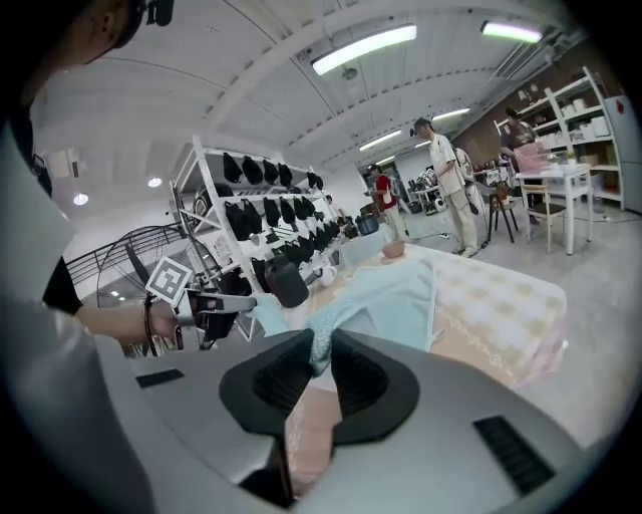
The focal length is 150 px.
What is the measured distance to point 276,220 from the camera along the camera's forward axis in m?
1.234

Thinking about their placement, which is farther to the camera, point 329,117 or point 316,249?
point 329,117

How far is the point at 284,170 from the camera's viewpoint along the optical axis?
1.517m

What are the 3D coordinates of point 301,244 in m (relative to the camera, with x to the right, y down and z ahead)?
(-0.219, -0.088, 1.455)

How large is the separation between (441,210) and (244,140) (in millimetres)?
5279

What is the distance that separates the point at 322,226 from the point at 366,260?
1430mm

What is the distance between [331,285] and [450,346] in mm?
510

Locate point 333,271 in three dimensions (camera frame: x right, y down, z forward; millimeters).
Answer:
(43, 80, 661)

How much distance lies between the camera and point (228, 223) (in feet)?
2.869

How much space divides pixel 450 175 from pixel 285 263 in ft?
6.331

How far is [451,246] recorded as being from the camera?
189.5 cm

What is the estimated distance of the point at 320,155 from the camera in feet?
13.144

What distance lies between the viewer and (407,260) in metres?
0.542

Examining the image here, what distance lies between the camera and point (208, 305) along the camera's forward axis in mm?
216

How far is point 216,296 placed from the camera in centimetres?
22.5

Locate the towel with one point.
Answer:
(392, 296)

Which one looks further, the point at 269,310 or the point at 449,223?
the point at 449,223

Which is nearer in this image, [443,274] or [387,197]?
[443,274]
